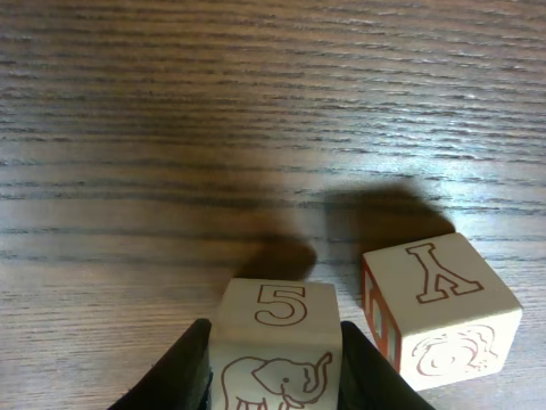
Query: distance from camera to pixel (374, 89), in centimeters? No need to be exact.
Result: 8 cm
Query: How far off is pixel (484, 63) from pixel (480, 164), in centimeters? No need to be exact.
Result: 3 cm
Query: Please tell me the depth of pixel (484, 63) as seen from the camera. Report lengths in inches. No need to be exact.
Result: 3 in
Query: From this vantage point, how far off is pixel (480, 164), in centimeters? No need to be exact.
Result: 10 cm
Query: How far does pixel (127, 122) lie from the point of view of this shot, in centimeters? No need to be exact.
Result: 8 cm
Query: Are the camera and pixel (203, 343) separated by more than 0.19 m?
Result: no
